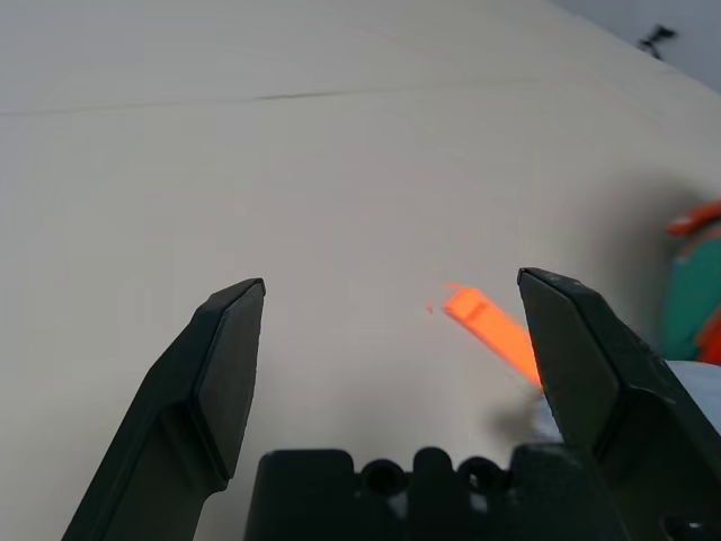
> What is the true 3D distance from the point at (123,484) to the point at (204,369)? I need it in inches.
About 0.9 inches
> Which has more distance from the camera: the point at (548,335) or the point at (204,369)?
The point at (548,335)
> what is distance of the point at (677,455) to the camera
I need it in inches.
About 2.7 inches
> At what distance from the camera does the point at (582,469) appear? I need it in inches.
About 2.4 inches
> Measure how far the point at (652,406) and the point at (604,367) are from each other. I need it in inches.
About 0.4 inches
